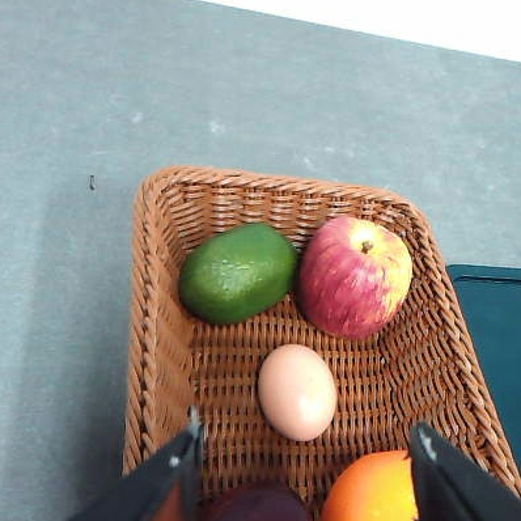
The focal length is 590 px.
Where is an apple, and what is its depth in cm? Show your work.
Location: (354, 276)
Opposite edges: (334, 336), (372, 223)
Size in the image = sqrt((372 - 334)^2 + (336 - 223)^2) = 119 px
Physical size ≈ 7.6 cm
Depth = focal length * physical size / size in the image = 590 * 7.6 / 119 = 37.7 cm
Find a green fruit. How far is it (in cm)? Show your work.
Location: (237, 271)
Opposite edges: (182, 303), (292, 245)
Size in the image = sqrt((292 - 182)^2 + (303 - 245)^2) = 124 px
Physical size ≈ 7.7 cm
Depth = focal length * physical size / size in the image = 590 * 7.7 / 124 = 36.6 cm
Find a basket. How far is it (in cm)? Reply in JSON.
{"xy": [159, 380], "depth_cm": 29.7}
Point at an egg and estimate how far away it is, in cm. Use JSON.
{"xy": [299, 393], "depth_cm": 32.8}
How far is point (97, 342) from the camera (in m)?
0.365
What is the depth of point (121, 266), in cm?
40.3
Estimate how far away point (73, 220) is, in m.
0.416
